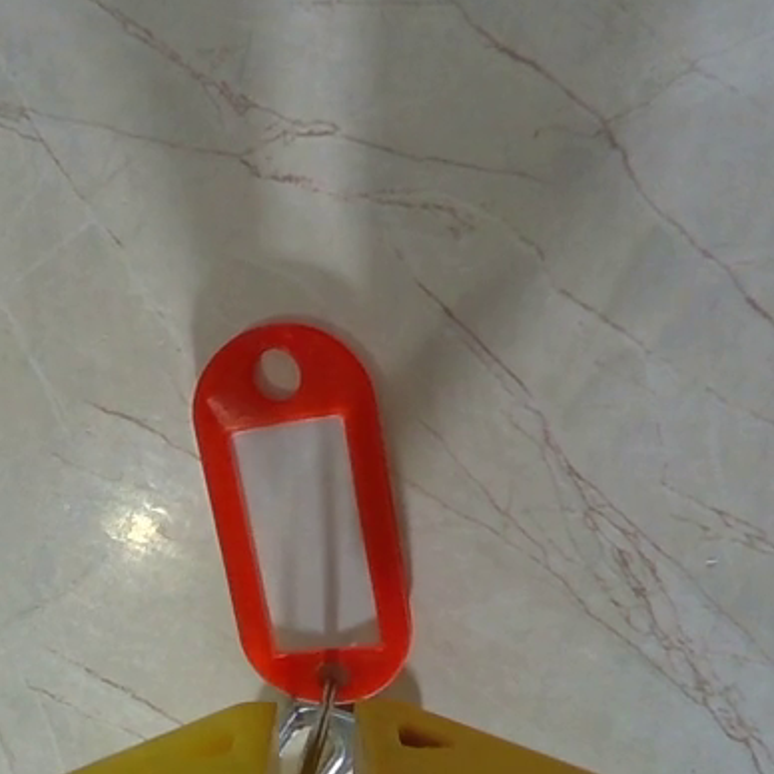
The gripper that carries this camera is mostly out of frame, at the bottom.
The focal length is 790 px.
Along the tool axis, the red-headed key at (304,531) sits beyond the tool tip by 17 millimeters.
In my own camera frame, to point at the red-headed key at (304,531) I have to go up.
